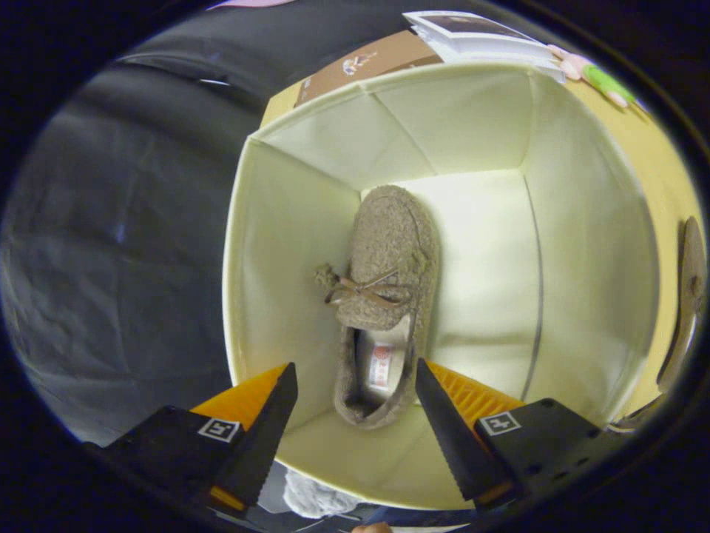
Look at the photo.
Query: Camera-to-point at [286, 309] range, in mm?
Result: 174 millimeters
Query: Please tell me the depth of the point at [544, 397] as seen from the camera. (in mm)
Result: 111 millimeters
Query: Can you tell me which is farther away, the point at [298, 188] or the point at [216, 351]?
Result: The point at [216, 351]
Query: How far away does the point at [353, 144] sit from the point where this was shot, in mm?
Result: 167 millimeters
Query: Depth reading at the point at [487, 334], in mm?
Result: 183 millimeters
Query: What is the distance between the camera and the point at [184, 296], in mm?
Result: 440 millimeters
